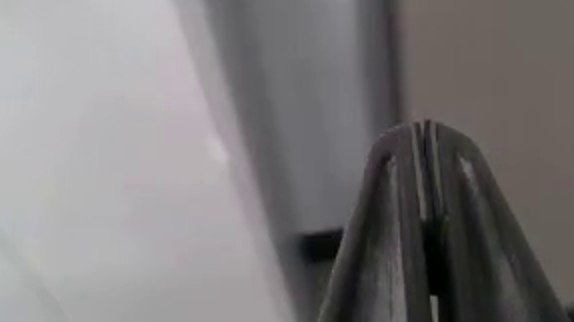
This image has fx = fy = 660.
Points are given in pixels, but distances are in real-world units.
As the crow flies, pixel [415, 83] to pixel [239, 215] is 278 mm.
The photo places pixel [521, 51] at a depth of 687 mm.
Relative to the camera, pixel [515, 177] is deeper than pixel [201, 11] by 190 mm.
